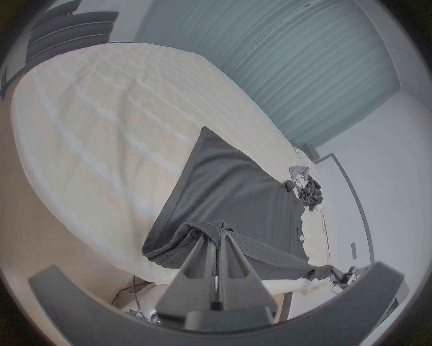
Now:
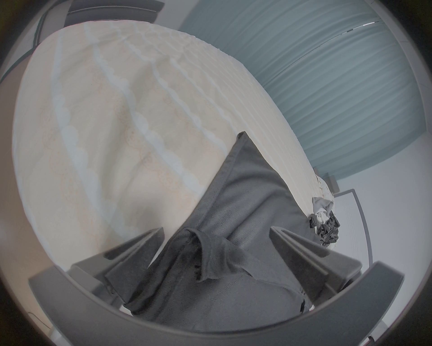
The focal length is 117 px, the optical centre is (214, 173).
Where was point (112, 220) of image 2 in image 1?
[131, 197]
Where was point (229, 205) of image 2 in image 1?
[200, 178]
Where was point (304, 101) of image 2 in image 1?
[270, 80]
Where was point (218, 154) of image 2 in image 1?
[187, 147]
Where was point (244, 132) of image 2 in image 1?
[205, 126]
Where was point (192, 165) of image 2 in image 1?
[170, 158]
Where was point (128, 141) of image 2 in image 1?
[128, 152]
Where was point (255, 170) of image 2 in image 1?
[218, 152]
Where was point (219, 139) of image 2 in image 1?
[186, 136]
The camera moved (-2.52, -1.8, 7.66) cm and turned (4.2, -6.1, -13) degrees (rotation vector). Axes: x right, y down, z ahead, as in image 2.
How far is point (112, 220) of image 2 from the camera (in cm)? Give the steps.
In image 1: (131, 197)
Lens distortion: too large to triangulate
Estimated depth ≈ 6.7 cm
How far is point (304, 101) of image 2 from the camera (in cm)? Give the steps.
In image 1: (270, 80)
Lens distortion: too large to triangulate
Estimated depth ≈ 105.5 cm
